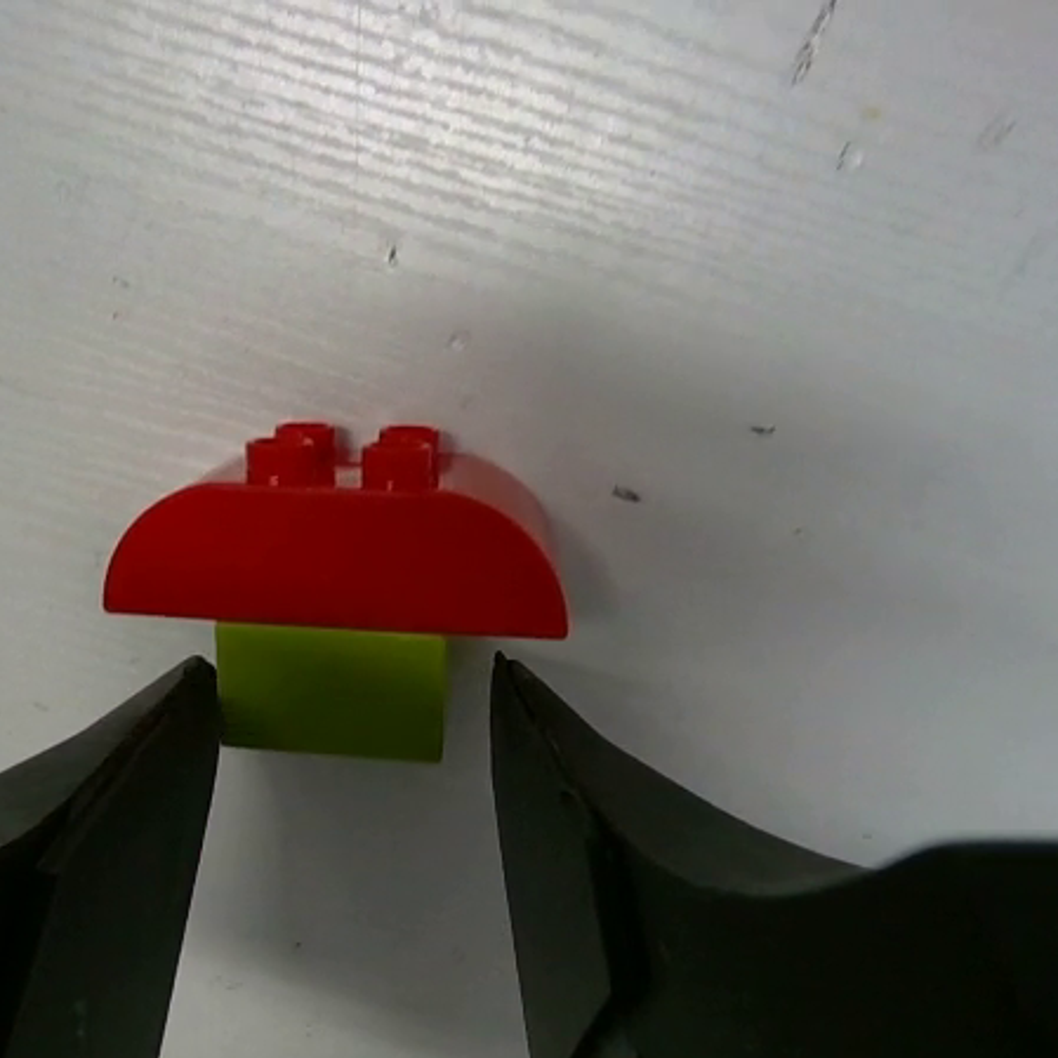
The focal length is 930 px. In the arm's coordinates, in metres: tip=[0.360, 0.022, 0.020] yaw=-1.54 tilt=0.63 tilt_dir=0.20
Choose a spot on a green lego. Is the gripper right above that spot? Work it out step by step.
Green lego: at (300, 689)
Where the gripper would land: (352, 682)
Error right in the picture ≈ -0.004 m
Error up in the picture ≈ 0.007 m
Picture right, in the arm's axes = (cos(yaw), sin(yaw)) = (cos(-1.54), sin(-1.54)) = (0.031, -1.000)
Picture up, in the arm's axes = (-sin(yaw), cos(yaw)) = (1.000, 0.031)
Move = error right · picture right + error up · picture up = -0.004 · (0.031, -1.000) + 0.007 · (1.000, 0.031) = (0.007, 0.004) m
Goal = tip + move = (0.360, 0.022) + (0.007, 0.004) = (0.367, 0.026) m
Distance to move = √(0.007² + 0.004²) = 0.008 m
Lined up (within 0.02 m)? 0.008 < 0.02, so yes
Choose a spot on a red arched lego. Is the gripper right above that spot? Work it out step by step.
Red arched lego: at (408, 540)
Where the gripper would land: (352, 682)
Error right in the picture ≈ 0.011 m
Error up in the picture ≈ 0.029 m
Picture right, in the arm's axes = (cos(yaw), sin(yaw)) = (cos(-1.54), sin(-1.54)) = (0.031, -1.000)
Picture up, in the arm's axes = (-sin(yaw), cos(yaw)) = (1.000, 0.031)
Move = error right · picture right + error up · picture up = 0.011 · (0.031, -1.000) + 0.029 · (1.000, 0.031) = (0.029, -0.010) m
Goal = tip + move = (0.360, 0.022) + (0.029, -0.010) = (0.389, 0.012) m
Distance to move = √(0.029² + (-0.010)²) = 0.031 m
Lined up (within 0.02 m)? 0.031 ≥ 0.02, so no
